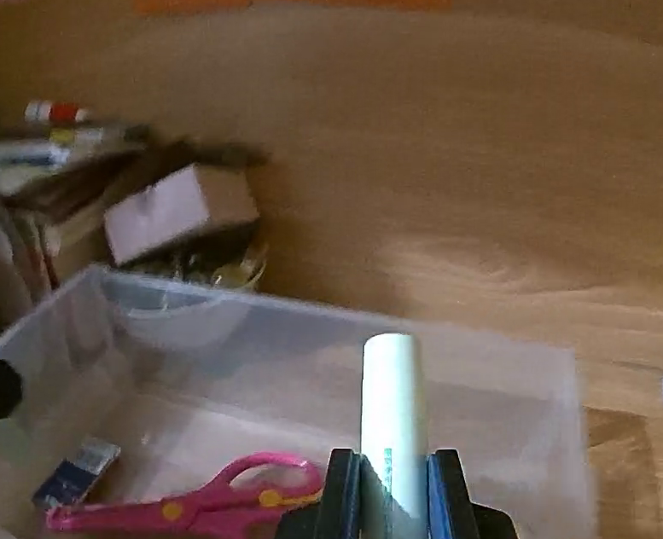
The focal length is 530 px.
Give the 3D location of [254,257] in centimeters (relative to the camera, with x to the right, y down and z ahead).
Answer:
(-4.7, -0.8, 31.8)

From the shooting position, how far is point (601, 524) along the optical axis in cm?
20.7

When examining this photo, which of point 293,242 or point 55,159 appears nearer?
point 55,159

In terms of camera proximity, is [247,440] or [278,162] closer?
[247,440]

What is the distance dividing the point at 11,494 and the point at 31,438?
0.102 feet

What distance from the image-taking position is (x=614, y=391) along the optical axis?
0.968 feet

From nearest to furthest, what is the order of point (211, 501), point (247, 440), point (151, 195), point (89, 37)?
point (211, 501) < point (247, 440) < point (151, 195) < point (89, 37)

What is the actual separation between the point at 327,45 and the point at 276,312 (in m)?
0.163

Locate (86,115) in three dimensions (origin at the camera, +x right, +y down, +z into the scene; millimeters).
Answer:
(-179, -116, 344)

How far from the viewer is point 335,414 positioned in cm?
26.3

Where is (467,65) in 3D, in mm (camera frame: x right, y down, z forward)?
(73, -117, 276)

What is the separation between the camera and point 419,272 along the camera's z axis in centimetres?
34.0

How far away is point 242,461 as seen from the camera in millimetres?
236

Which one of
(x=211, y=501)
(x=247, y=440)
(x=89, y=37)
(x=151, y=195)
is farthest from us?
(x=89, y=37)

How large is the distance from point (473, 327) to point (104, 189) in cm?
25.5

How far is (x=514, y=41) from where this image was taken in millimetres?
261

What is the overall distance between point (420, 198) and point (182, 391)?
184 mm

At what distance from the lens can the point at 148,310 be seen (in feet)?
0.905

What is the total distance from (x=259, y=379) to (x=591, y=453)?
18.5cm

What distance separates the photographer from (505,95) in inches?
10.88

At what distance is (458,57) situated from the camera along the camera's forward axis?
0.276m

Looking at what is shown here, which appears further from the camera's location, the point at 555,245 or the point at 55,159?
the point at 555,245

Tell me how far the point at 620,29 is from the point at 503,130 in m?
0.093
